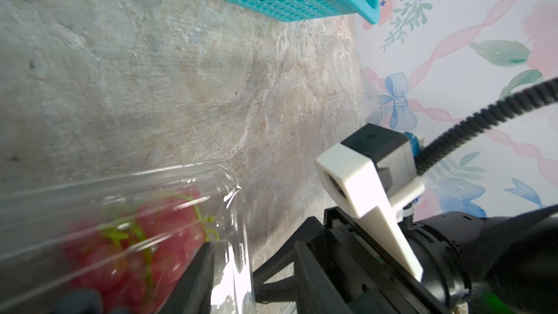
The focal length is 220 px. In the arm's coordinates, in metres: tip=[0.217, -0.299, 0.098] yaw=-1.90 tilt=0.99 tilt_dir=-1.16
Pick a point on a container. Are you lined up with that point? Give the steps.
Container: at (36, 251)
Spot straight below the gripper: (163, 217)
Offset right in the image ≈ -0.064 m
Offset up in the image ≈ -0.002 m
Image right, in the arm's axes = (cos(yaw), sin(yaw)) = (cos(-1.90), sin(-1.90)) = (-0.323, -0.946)
Image up, in the arm's axes = (-sin(yaw), cos(yaw)) = (0.946, -0.323)
Move = offset right × image right + offset up × image up = -0.064 × (-0.323, -0.946) + (-0.002) × (0.946, -0.323) = (0.019, 0.061) m
Goal = tip + move = (0.217, -0.299) + (0.019, 0.061) = (0.236, -0.238) m
Length of the move = √(0.019² + 0.061²) = 0.064 m
Lined up (within 0.02 m)? 0.064 ≥ 0.02, so no
